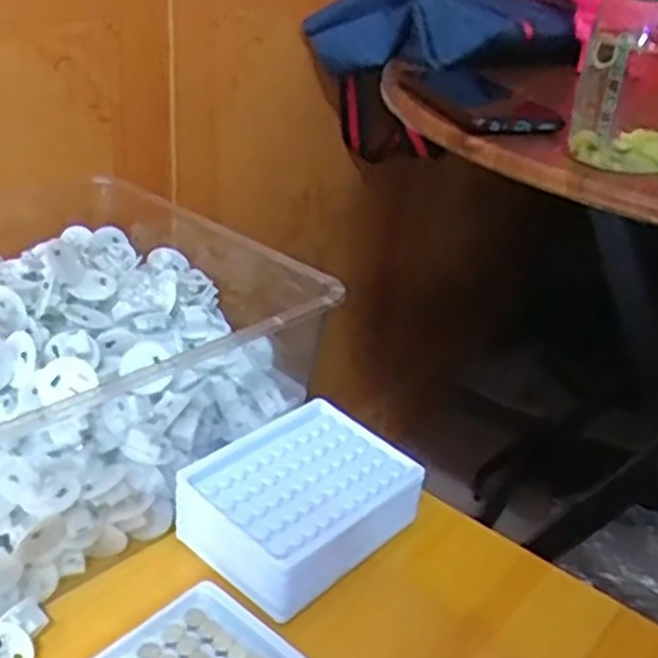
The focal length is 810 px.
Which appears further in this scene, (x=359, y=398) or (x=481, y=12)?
(x=359, y=398)

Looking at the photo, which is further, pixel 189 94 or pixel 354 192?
pixel 354 192

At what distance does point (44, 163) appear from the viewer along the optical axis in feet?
2.23

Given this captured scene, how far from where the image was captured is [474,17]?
71.3cm

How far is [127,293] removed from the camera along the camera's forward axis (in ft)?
1.82

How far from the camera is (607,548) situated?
1218 mm

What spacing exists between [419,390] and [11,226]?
93.0 cm

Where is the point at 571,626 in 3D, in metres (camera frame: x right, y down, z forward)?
(0.147, 0.181, 0.492)

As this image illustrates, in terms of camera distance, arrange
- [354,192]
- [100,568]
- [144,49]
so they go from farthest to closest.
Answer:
1. [354,192]
2. [144,49]
3. [100,568]

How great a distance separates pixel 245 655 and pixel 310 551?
0.07 meters

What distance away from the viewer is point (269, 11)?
787 millimetres

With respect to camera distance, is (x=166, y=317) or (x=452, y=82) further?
(x=452, y=82)

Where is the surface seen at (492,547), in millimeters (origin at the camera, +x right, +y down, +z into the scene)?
(109, 145, 535)

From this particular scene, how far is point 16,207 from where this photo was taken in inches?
26.58

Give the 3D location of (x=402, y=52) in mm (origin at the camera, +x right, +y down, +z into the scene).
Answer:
(72, -268, 782)

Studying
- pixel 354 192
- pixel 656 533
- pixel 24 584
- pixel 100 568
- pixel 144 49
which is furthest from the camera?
pixel 656 533

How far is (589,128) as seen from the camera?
0.53m

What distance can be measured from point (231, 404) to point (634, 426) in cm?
98.2

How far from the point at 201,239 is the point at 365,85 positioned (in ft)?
1.02

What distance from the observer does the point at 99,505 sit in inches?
18.21

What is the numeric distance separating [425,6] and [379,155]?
23.0 centimetres

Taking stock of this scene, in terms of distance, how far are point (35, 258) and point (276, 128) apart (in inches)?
15.22

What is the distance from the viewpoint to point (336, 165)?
3.148 feet
